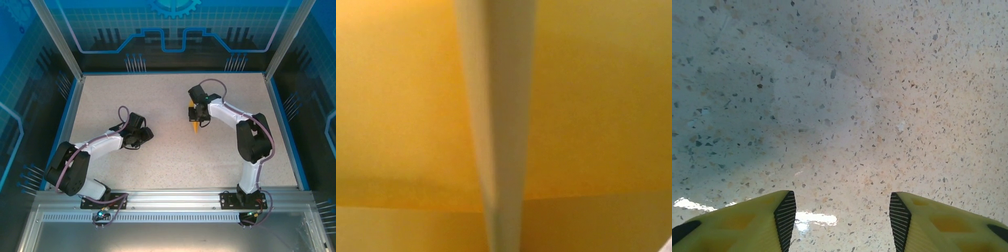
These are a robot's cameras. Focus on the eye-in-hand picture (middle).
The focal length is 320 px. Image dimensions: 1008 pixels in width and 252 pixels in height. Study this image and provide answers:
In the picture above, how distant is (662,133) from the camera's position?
8.3cm

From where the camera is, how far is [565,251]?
0.275 ft

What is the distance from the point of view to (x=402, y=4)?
0.087 metres

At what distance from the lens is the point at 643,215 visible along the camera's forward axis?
0.268 ft

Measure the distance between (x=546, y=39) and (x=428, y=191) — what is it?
50mm

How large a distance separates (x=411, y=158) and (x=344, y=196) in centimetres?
1.9

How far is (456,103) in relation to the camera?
8.6cm

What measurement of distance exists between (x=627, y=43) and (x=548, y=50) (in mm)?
21

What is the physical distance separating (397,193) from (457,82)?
33 mm

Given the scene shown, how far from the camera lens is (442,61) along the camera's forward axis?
86 millimetres

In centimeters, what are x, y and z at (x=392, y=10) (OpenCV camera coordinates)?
(-3.0, -3.1, 8.7)

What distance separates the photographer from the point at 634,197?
81 millimetres

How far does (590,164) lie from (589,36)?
1.35 inches

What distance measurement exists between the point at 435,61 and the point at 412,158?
0.027 metres

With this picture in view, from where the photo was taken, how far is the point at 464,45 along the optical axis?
86 mm

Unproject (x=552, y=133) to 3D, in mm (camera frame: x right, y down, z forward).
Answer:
(13, 2, 83)

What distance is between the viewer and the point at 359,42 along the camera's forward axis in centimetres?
8.6

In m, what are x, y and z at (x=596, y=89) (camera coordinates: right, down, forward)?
(0.024, -0.010, 0.084)
